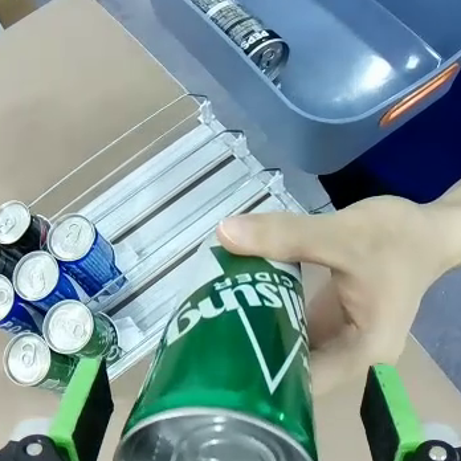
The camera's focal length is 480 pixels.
Prompt: Of the blue can seen at (84,253) or the green can seen at (209,429), which one would someone be wrong to call the one on the right in this photo?
Response: the blue can

Prompt: Counting sideways only, which of the blue can seen at (84,253) or the green can seen at (209,429) sits farther from the right side of the frame?
Response: the blue can

